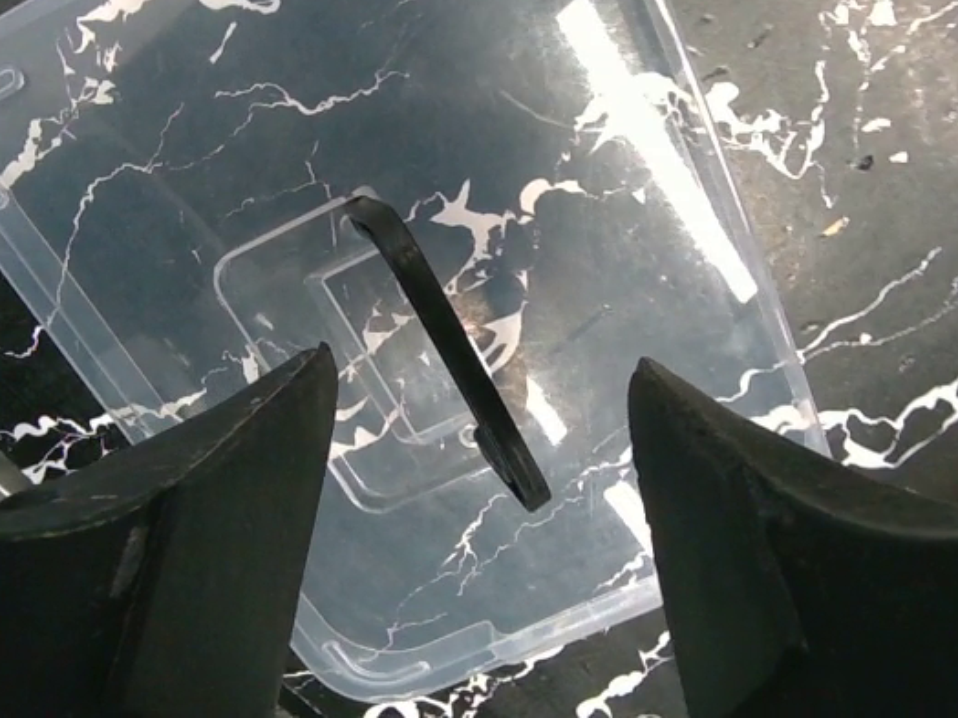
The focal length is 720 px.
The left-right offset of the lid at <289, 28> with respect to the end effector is 5 cm to the left.
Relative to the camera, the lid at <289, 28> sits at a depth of 17 cm.
